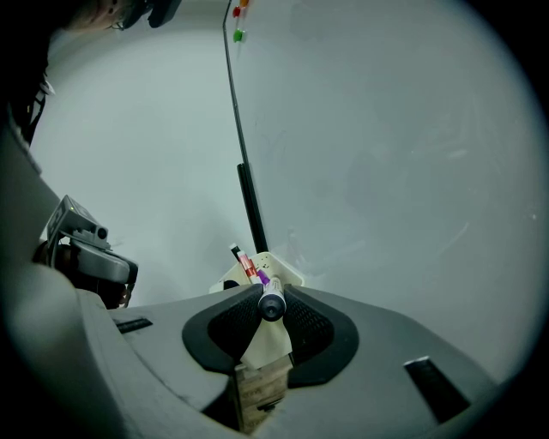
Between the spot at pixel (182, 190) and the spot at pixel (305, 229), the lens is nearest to the spot at pixel (305, 229).
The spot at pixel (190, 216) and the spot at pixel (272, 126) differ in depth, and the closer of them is the spot at pixel (272, 126).
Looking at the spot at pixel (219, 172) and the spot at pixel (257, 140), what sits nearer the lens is the spot at pixel (257, 140).
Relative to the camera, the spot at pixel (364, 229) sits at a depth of 6.0 centimetres.
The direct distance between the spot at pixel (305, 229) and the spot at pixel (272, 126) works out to 10.6 centimetres.
